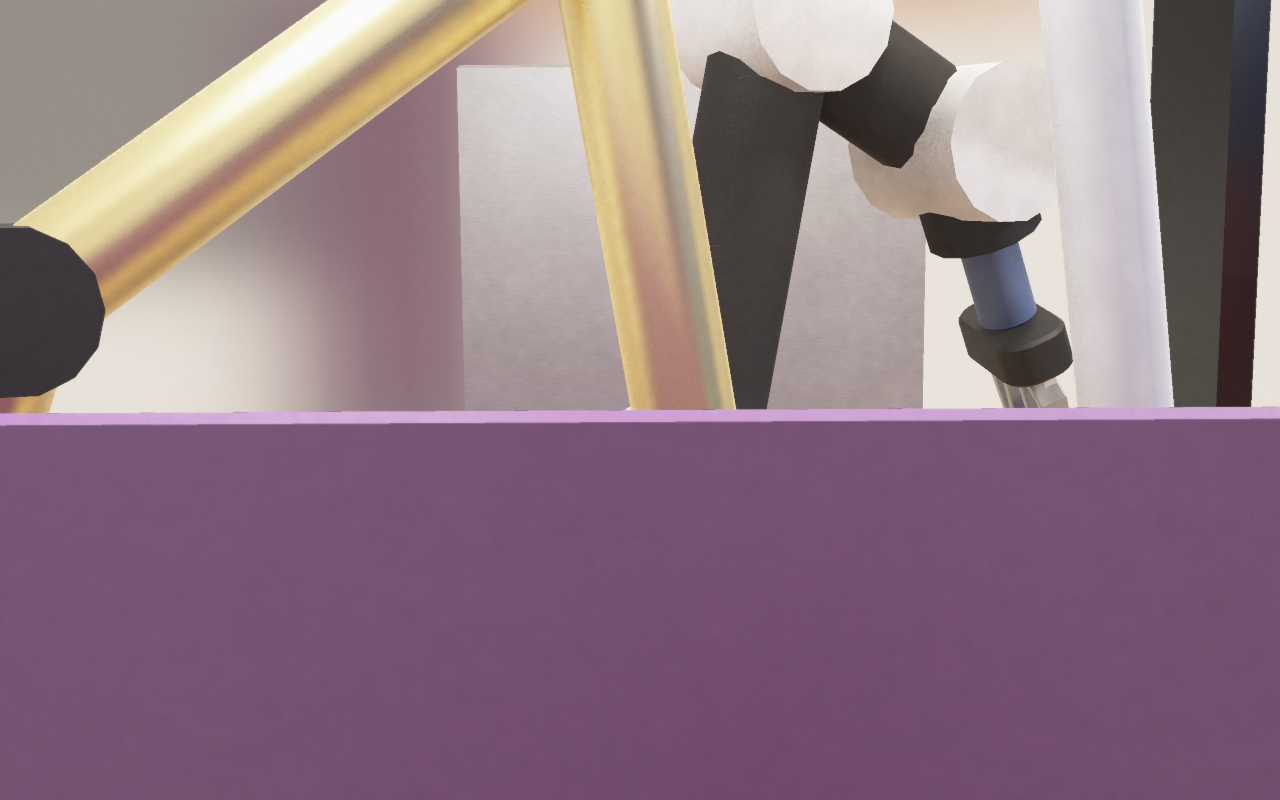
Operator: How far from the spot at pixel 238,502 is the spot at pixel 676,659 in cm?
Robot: 11.9 cm
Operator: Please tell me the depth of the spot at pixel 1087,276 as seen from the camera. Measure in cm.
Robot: 89.5 cm
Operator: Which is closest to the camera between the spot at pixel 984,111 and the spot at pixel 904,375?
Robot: the spot at pixel 984,111
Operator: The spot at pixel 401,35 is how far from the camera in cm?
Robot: 69.7 cm
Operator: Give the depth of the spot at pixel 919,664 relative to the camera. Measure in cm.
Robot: 39.9 cm
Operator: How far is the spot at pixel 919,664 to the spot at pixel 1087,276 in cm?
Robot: 54.8 cm
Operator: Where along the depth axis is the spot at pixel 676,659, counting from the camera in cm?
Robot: 39.9 cm
